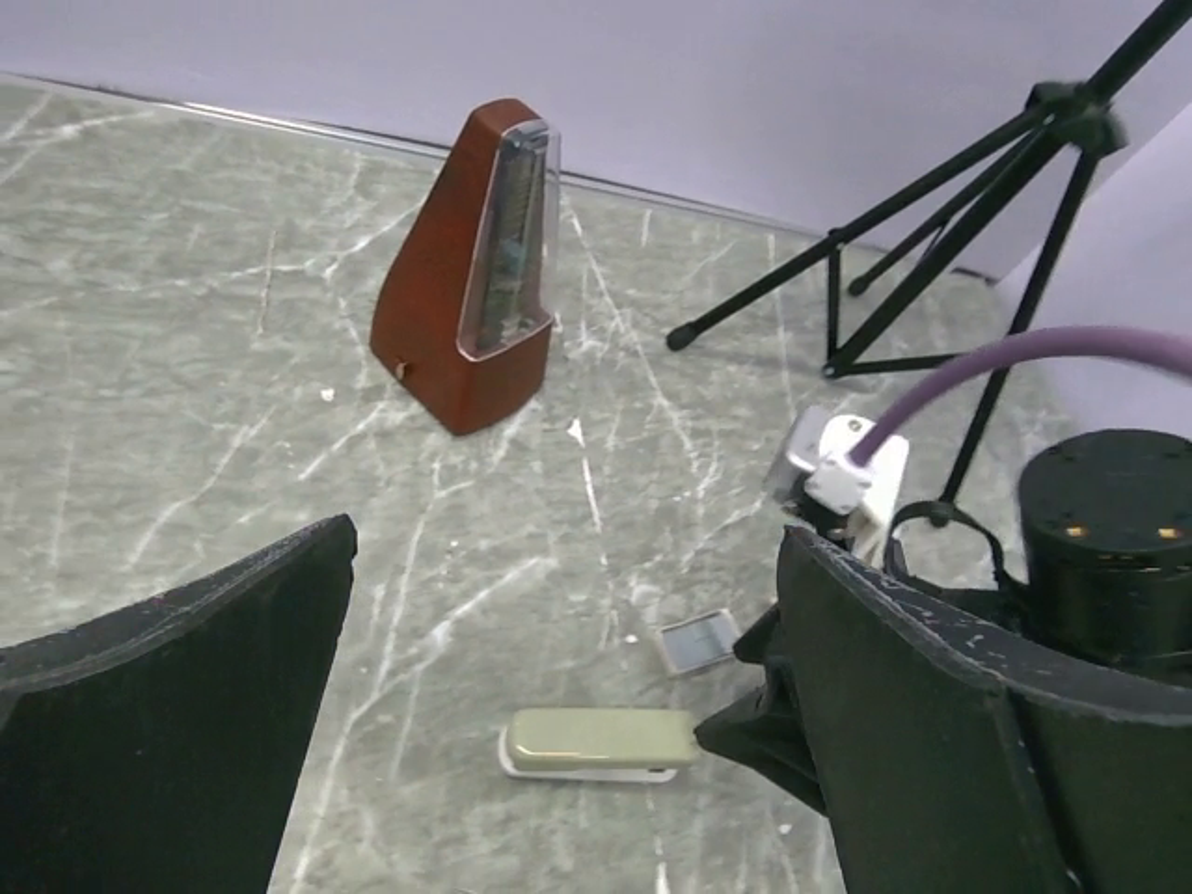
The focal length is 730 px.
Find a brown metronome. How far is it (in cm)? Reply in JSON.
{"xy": [460, 321], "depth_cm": 44.8}
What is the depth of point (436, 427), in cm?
50.5
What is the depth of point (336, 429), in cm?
47.7
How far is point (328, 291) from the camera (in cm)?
53.9
